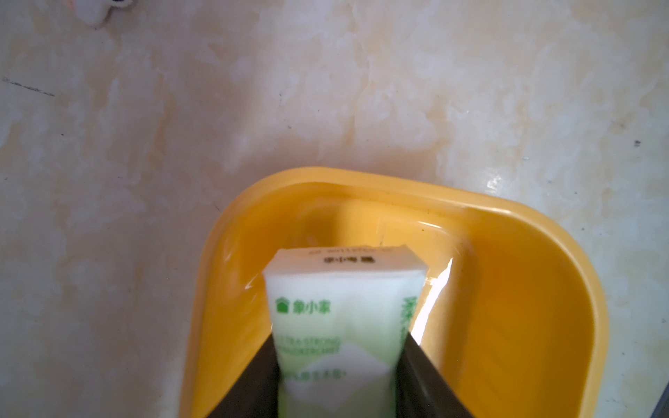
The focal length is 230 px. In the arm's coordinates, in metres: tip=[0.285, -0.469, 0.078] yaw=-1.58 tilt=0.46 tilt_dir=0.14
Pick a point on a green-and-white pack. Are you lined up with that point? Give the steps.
Green-and-white pack: pixel (342, 295)
Where the gripper would land: (344, 284)
Offset right in the picture ≈ 0.004 m
Offset up in the picture ≈ 0.029 m (measured in the arm's xy plane; from this camera angle, the point appears below the landing spot)
Picture right, in the arm's axes = (cos(yaw), sin(yaw)) = (cos(-1.58), sin(-1.58)) = (-0.009, -1.000)
Picture up, in the arm's axes = (-sin(yaw), cos(yaw)) = (1.000, -0.009)
Move = offset right * picture right + offset up * picture up = 0.004 * (-0.009, -1.000) + 0.029 * (1.000, -0.009) = (0.029, -0.004) m
Goal = tip + move = (0.285, -0.469) + (0.029, -0.004) = (0.314, -0.473) m
Distance to move = sqrt(0.029^2 + (-0.004)^2) = 0.029 m
Lined up (within 0.02 m)? 0.029 >= 0.02, so no
